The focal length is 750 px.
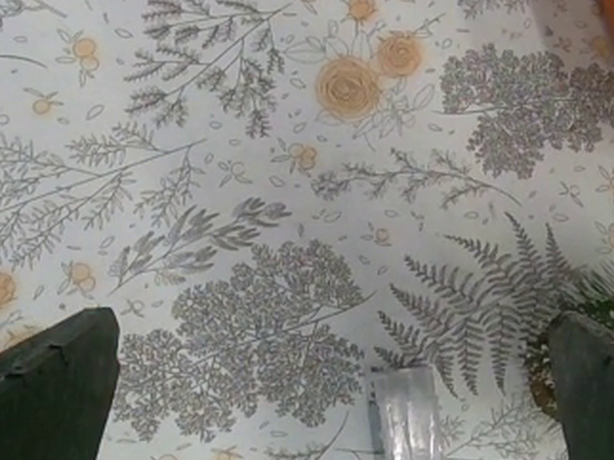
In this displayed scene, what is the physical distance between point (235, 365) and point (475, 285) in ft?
0.500

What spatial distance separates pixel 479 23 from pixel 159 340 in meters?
0.283

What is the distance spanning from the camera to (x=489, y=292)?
45.2 centimetres

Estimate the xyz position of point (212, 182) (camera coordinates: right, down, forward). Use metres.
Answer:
(-0.055, -0.028, 0.437)

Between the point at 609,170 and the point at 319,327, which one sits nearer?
the point at 319,327

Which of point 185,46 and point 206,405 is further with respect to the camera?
point 185,46

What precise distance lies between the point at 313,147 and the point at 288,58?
58 millimetres

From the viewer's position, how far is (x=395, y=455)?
412 millimetres

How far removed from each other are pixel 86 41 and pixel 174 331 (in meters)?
0.177

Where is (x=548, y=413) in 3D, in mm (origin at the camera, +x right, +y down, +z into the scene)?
(146, 111, 444)

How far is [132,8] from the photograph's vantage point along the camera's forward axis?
0.446 metres

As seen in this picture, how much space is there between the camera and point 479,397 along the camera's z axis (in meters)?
0.441

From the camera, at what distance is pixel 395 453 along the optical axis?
1.353 feet

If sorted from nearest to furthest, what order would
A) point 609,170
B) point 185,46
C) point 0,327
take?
1. point 0,327
2. point 185,46
3. point 609,170

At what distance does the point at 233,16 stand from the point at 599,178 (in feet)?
0.836

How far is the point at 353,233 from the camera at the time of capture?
0.445m

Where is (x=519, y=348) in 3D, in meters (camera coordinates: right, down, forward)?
(0.130, 0.072, 0.450)

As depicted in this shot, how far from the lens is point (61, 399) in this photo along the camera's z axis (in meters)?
0.121

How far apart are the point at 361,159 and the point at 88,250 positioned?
0.168m

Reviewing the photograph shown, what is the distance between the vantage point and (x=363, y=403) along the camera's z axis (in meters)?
0.430

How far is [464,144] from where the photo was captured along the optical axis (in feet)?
1.524

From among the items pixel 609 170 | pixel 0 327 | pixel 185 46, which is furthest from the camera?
pixel 609 170
